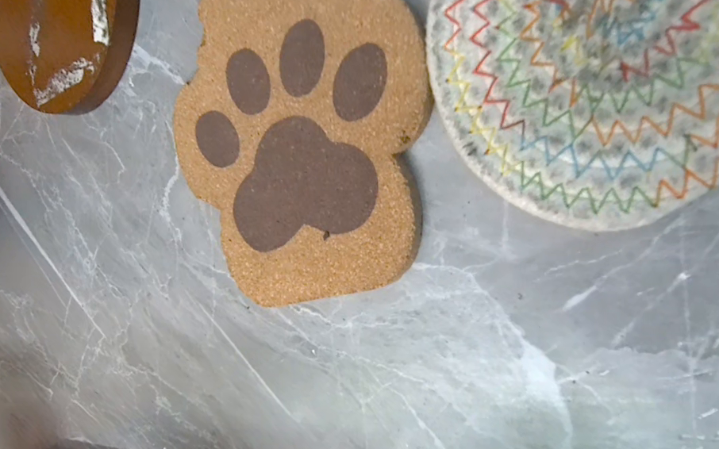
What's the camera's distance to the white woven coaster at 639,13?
138mm

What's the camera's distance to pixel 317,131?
194mm

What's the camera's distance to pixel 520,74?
155mm

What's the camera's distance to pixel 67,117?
287mm

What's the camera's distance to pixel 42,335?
321mm

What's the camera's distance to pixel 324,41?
190mm

